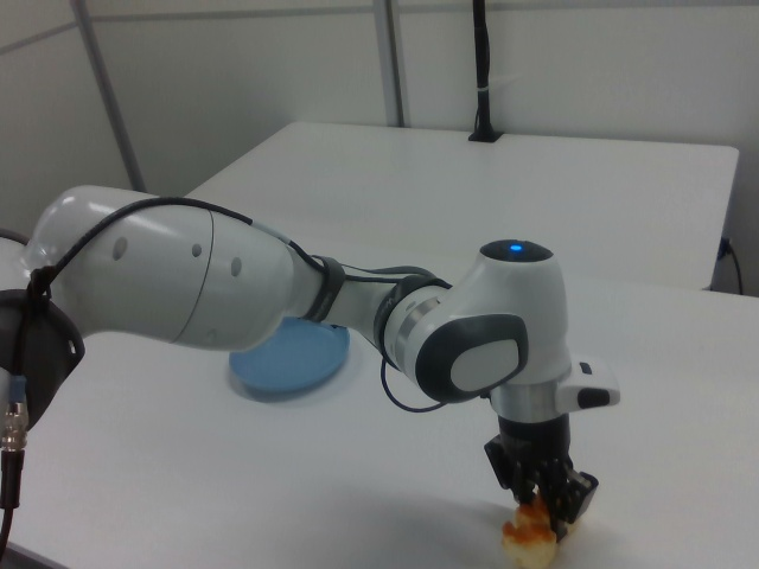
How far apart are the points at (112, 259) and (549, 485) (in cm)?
52.0
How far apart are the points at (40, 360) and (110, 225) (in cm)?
10.2
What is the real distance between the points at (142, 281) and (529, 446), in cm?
43.3
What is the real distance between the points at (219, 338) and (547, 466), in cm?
40.5
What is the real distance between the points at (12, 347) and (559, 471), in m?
0.544
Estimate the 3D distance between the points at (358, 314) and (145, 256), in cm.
27.0
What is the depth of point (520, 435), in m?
0.743
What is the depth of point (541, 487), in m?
0.782
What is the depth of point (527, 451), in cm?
74.8
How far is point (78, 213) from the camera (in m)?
0.498
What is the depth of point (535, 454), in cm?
74.7
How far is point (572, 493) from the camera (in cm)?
75.7
